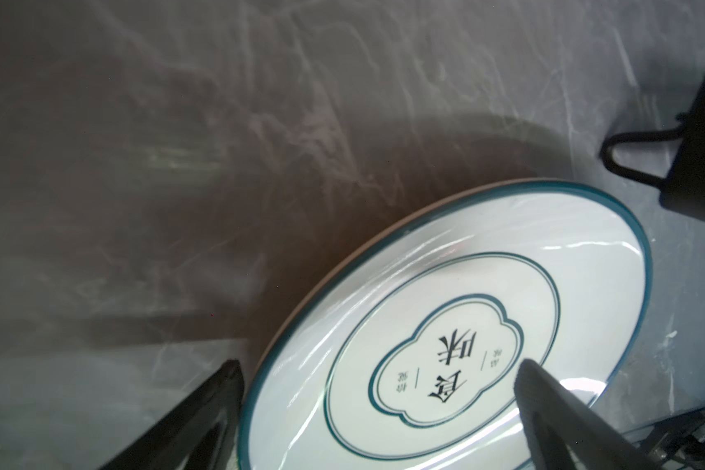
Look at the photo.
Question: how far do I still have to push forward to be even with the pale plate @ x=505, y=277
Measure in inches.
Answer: Close to 1.3 in.

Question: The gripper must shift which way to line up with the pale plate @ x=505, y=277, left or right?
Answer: The pale plate @ x=505, y=277? right.

